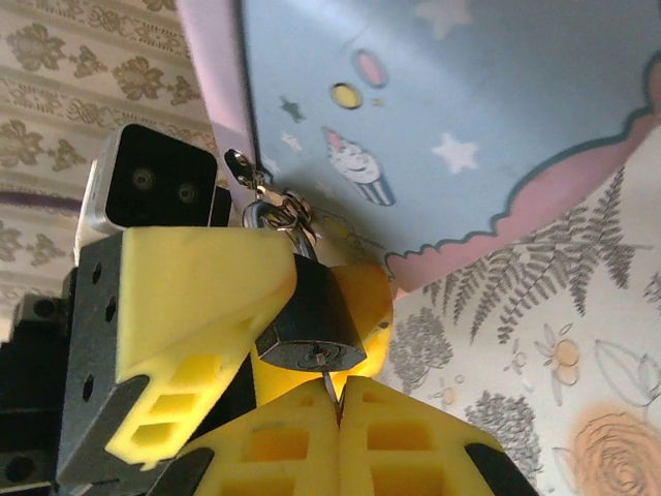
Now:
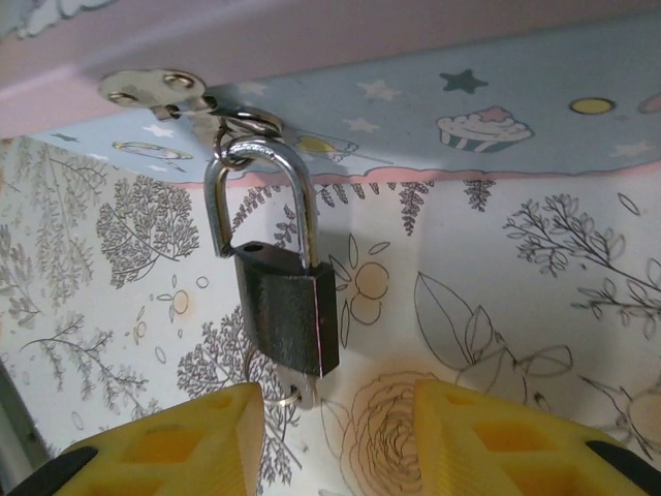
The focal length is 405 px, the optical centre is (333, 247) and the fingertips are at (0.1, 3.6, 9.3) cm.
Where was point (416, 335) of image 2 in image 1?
[606, 386]
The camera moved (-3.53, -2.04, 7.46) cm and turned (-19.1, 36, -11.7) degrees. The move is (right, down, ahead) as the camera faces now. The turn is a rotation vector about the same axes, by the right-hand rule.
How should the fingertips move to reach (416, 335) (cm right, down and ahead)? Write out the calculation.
Match in image 1: (606, 386)
Lens distortion: small
Corrected for the turn = (606, 386) rotated by (19.1, -36, 11.7) degrees = (299, 251)
Parallax in x = 299 - 416 = -117 px
Pixels from centre = 299 - 333 = -34 px
Depth = (focal length * move right - pixels from centre * move ahead) / parallax = (405 * (-3.53) - (-34) * 7.46) / (-117) = (-1429.65 - (-253.64)) / (-117) = -1176.01 / (-117) = 10.1 cm
Right of the camera = (x - centre x) * depth / focal length = (416 - 333) * 10.1 / 405 = 2.1 cm
Down from the camera = (y - centre y) * depth / focal length = (335 - 247) * 10.1 / 405 = 2.2 cm
From the fingertips = (right, down, depth) - fingertips = (2.1, 2.2, 10.1) - (0.1, 3.6, 9.3) = (2.0, -1.4, 0.8) cm
Between the fingers? maybe
